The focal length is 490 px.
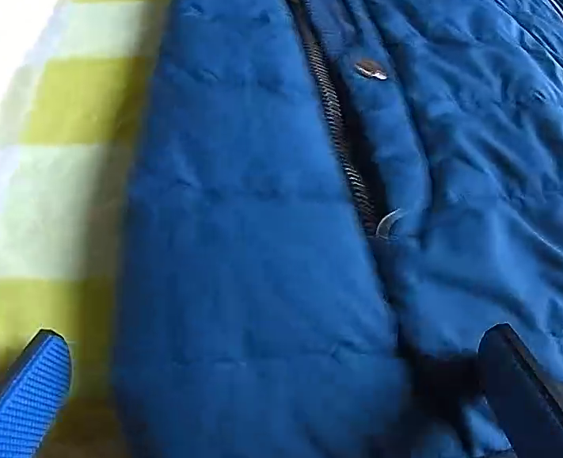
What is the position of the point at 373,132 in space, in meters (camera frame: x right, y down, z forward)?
(0.031, -0.032, 0.159)

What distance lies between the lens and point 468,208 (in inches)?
5.56

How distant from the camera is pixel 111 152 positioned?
0.512 feet

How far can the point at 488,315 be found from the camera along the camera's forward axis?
0.392 ft

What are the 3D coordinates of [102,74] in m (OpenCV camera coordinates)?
(-0.073, -0.062, 0.182)

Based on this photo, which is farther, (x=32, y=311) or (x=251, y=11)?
(x=251, y=11)

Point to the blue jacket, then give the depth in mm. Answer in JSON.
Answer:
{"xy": [469, 166], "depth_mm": 153}

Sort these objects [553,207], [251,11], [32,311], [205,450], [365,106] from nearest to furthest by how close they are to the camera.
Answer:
[205,450] → [32,311] → [553,207] → [365,106] → [251,11]

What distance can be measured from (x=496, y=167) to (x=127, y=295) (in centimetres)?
12.3

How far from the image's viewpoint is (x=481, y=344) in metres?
0.11

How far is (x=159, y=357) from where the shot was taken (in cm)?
10.5

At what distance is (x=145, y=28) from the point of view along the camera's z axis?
0.679 feet

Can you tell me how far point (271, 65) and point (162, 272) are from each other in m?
0.09

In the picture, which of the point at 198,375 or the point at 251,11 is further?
the point at 251,11

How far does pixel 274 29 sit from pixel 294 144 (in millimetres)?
71

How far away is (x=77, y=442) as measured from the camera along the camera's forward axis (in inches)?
4.08

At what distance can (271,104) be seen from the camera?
0.522 feet

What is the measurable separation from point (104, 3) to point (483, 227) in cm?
20.7
